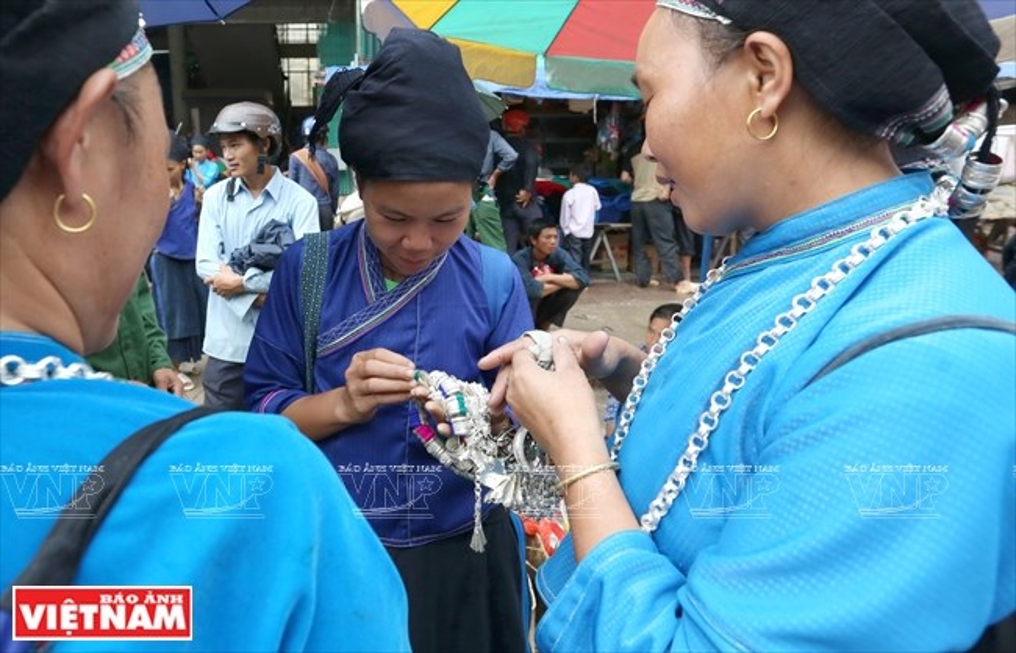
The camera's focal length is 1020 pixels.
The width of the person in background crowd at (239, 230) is 0.37 m.
